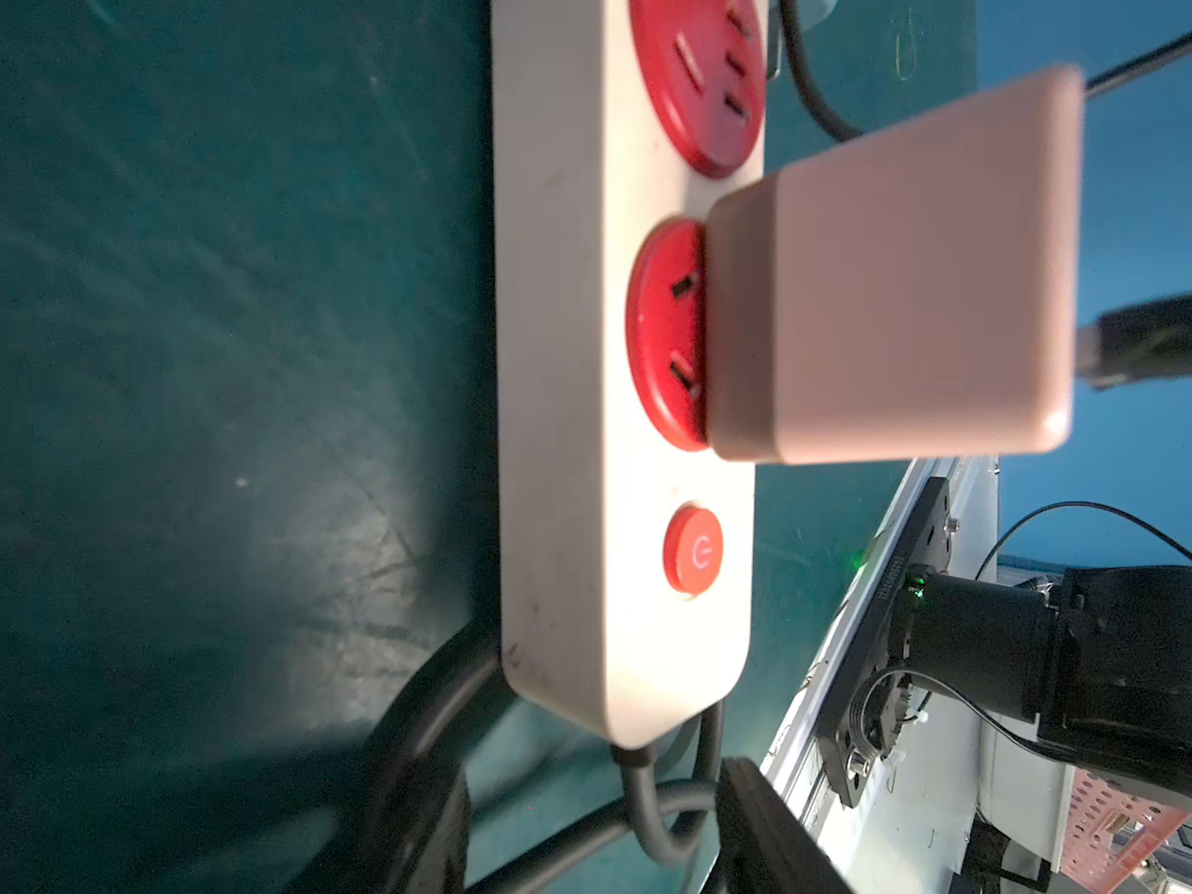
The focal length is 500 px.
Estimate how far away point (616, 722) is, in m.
0.083
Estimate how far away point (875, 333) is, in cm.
6.4
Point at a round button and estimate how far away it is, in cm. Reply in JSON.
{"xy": [695, 529], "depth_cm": 8.8}
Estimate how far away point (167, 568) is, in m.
0.067
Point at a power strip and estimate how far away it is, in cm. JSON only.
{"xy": [626, 650], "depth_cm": 8.3}
